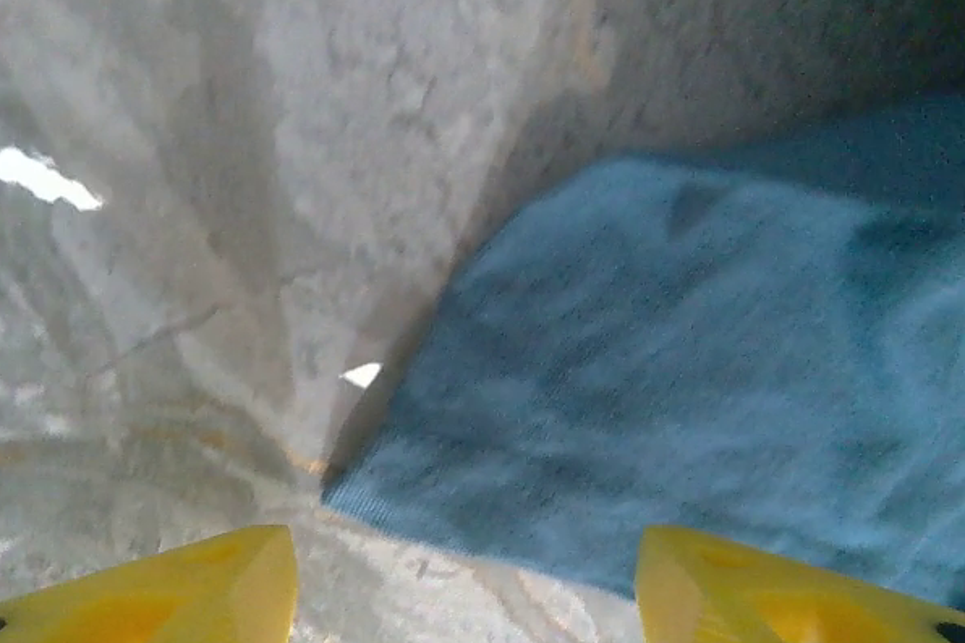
The gap between the jaw tips and the cloth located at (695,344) is about 2 in.
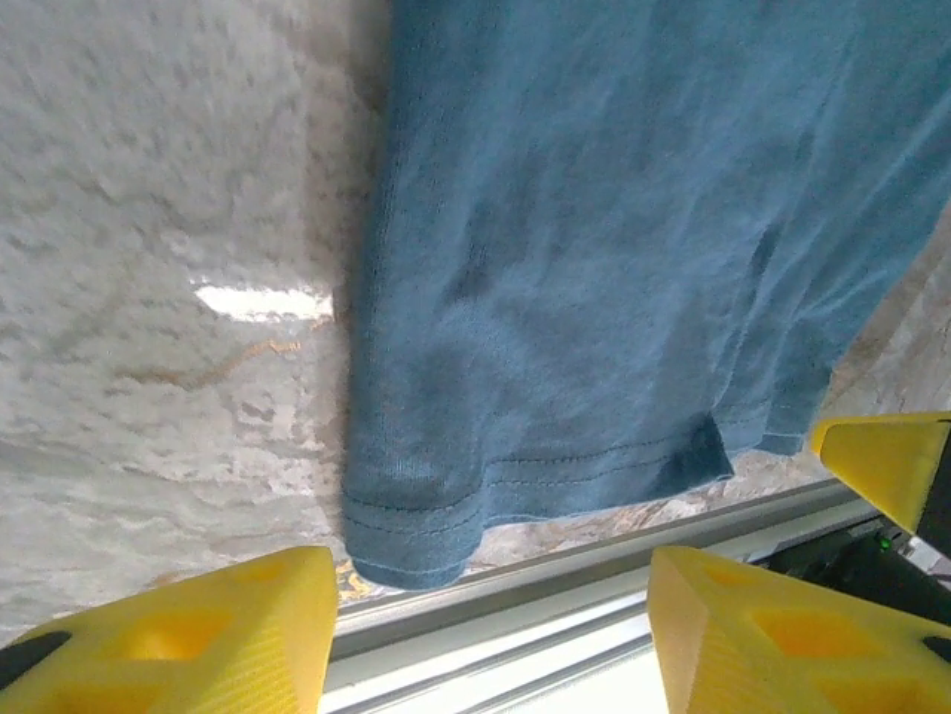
The gap between the jaw tips and the cloth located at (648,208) is about 4 in.
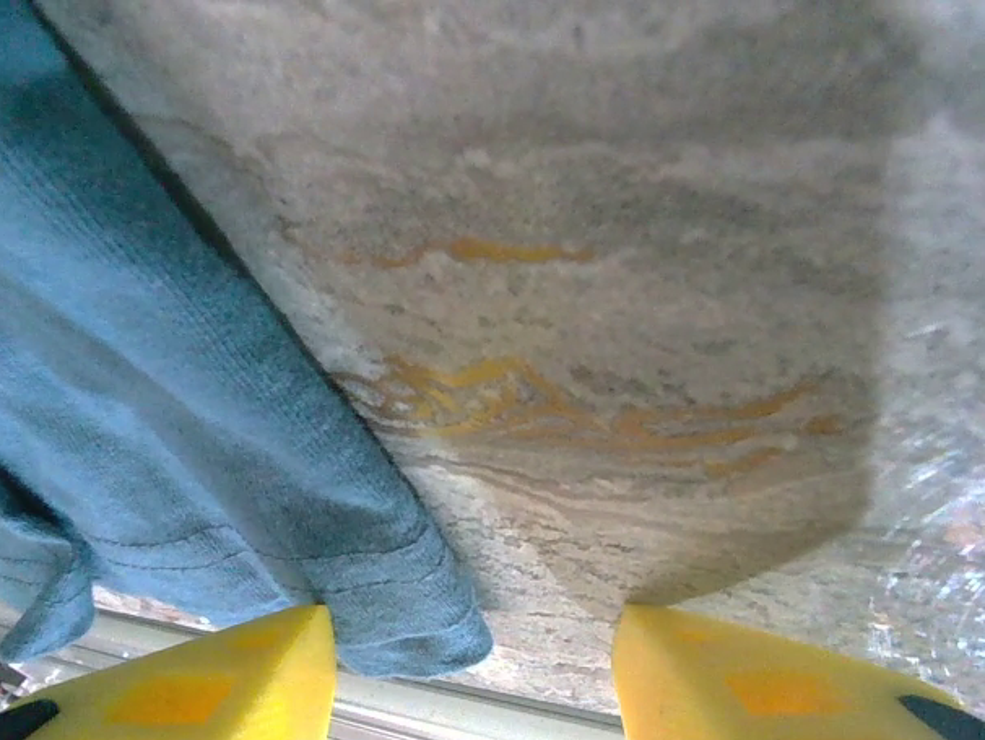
The gap between the jaw tips and the fabric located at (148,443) is about 2 in.
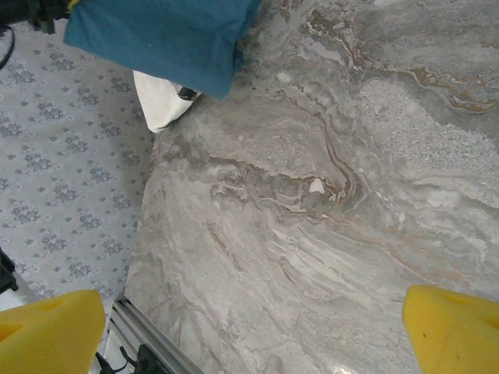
The gap between the jaw tips and the fabric located at (179,42) is about 16 in.
